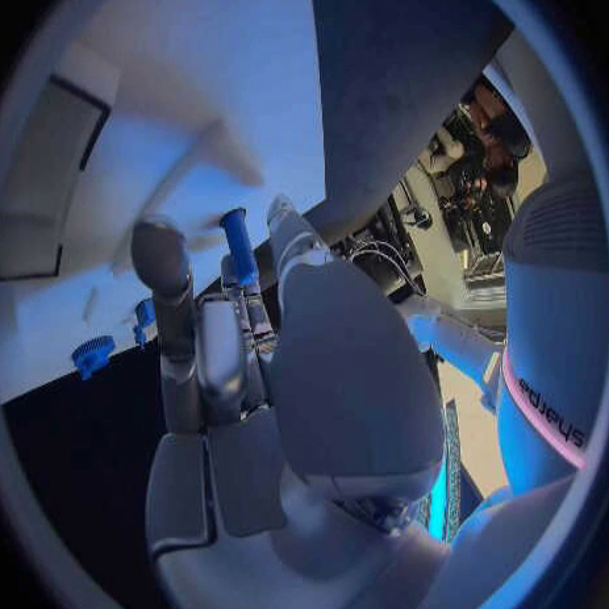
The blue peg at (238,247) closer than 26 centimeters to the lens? yep
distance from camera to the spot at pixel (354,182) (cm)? 21.3 centimeters
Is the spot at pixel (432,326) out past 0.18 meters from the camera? yep
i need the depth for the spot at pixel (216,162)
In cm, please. 7.1 centimeters
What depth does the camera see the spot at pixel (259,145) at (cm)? 8.0 centimeters
